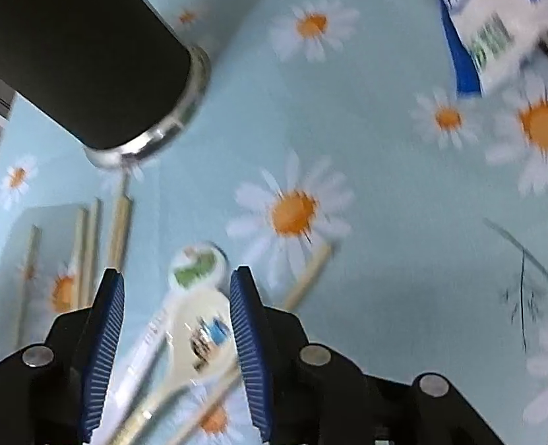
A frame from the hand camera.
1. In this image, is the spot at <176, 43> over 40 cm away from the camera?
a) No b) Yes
a) No
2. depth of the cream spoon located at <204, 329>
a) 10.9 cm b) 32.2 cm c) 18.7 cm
c) 18.7 cm
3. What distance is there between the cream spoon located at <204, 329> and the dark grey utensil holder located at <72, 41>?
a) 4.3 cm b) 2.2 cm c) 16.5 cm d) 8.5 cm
c) 16.5 cm
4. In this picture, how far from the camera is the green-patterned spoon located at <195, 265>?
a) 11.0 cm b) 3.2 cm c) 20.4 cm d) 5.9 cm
c) 20.4 cm
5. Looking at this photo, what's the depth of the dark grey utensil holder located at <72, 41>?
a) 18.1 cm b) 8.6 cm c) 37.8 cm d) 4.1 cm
a) 18.1 cm
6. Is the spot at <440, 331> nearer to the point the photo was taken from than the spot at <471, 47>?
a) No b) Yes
b) Yes
